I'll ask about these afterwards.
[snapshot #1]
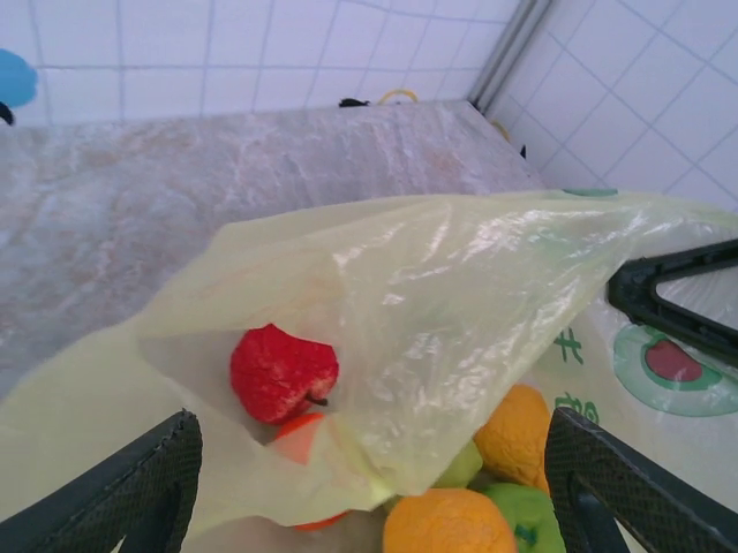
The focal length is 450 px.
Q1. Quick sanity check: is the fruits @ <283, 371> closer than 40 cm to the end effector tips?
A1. yes

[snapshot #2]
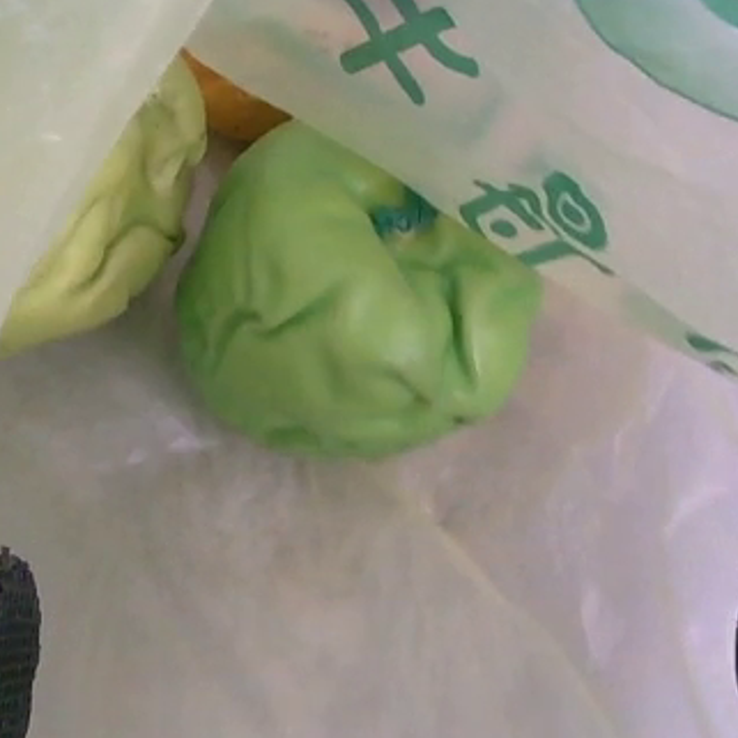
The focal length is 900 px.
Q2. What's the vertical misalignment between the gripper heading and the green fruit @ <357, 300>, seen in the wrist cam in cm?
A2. up: 0.6 cm

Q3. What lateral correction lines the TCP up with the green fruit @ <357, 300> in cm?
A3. left: 0.5 cm

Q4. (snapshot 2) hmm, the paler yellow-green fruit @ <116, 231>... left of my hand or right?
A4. left

